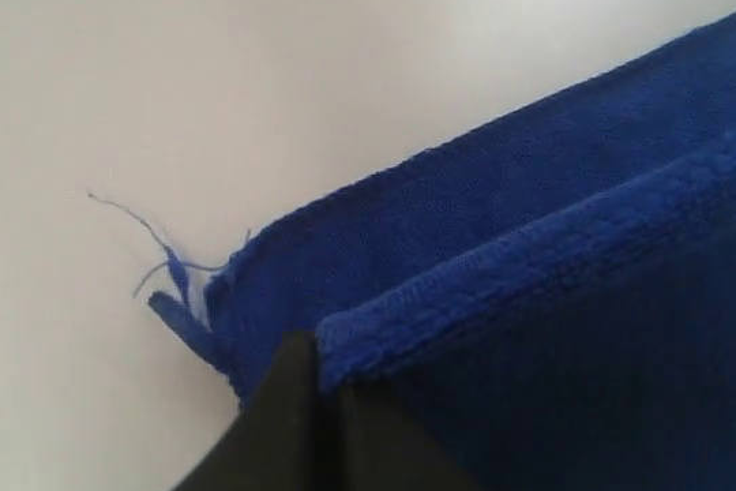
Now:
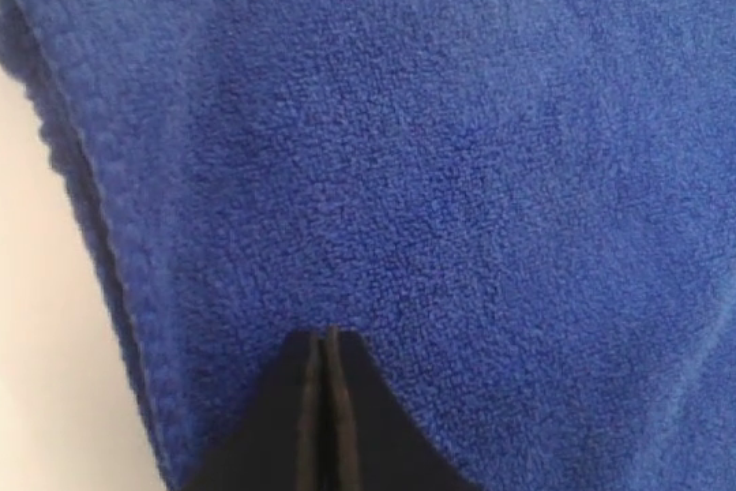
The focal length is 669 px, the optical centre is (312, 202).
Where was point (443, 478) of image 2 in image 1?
on the gripper
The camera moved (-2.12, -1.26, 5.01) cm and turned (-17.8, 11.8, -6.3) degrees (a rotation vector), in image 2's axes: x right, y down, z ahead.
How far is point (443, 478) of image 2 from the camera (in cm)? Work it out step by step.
In image 1: it moves with the camera, so can't triangulate
Estimated depth ≈ 7.3 cm
